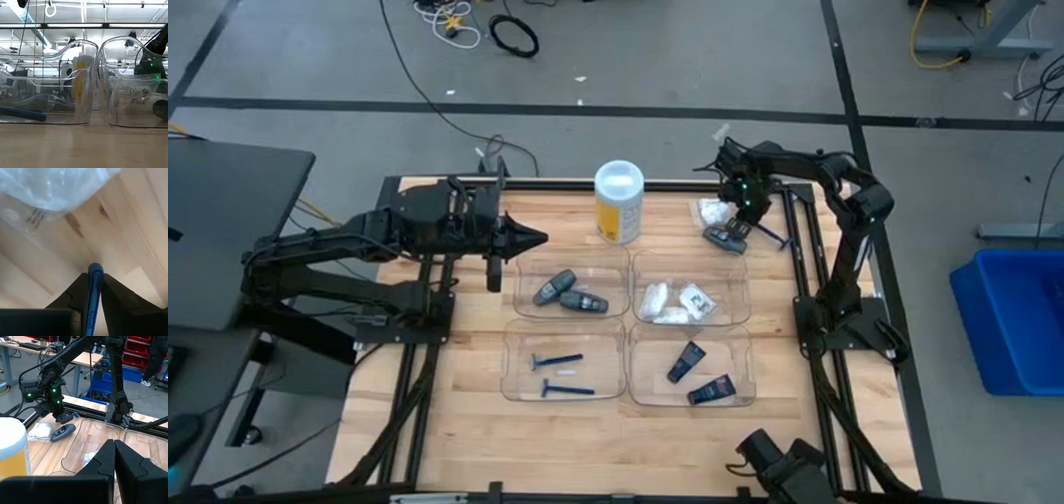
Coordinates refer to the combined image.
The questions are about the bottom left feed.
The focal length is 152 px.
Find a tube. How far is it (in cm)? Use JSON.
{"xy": [64, 431], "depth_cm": 61.5}
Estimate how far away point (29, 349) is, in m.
1.93
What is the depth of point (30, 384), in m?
0.52
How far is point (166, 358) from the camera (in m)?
3.83
